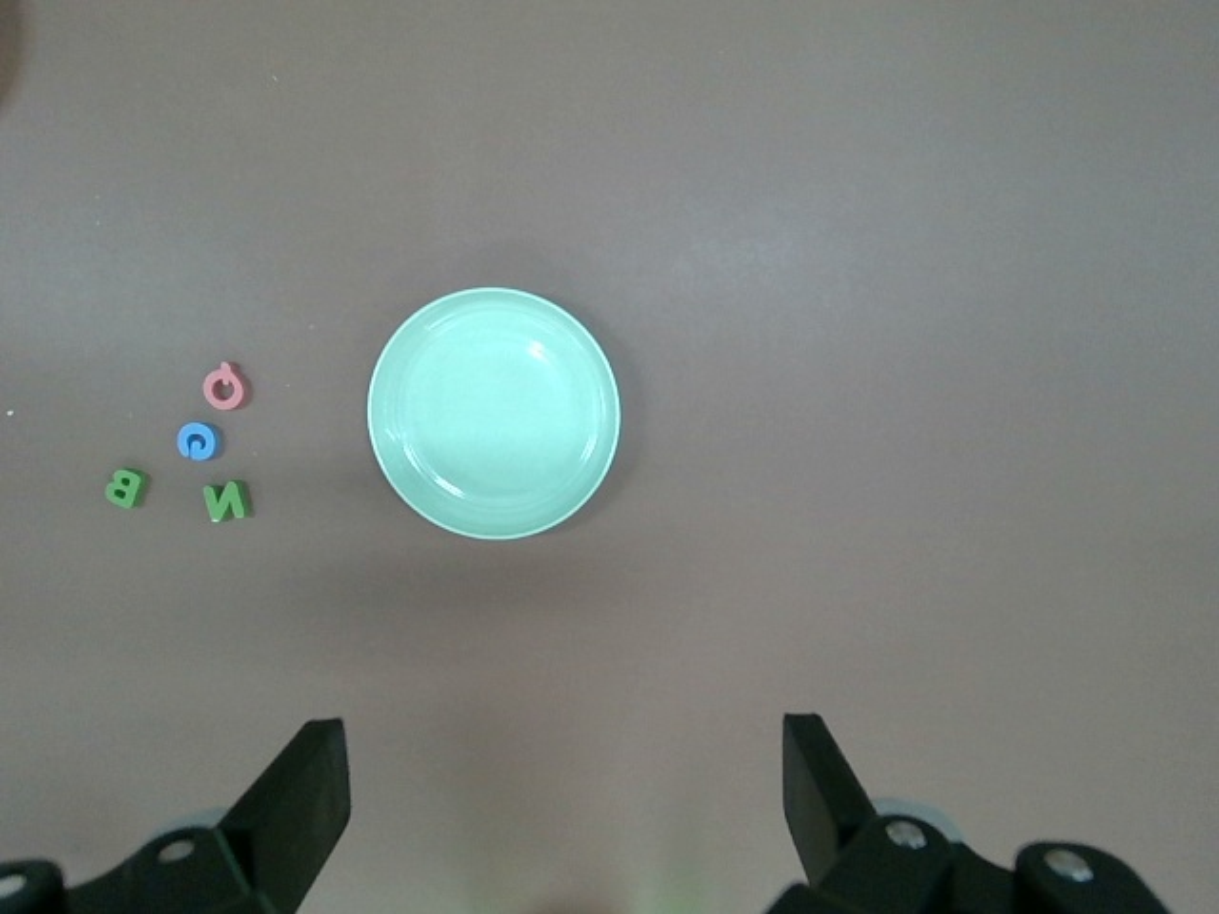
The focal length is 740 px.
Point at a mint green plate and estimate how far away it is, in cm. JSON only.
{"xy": [496, 412], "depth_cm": 60.0}
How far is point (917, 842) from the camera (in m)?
0.10
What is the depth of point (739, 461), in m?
0.61
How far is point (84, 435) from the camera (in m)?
0.61
